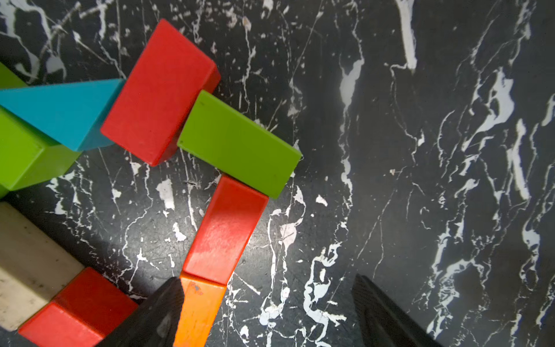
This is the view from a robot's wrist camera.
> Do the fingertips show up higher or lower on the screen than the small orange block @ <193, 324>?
higher
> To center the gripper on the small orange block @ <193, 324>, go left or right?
left
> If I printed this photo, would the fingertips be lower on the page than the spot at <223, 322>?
no
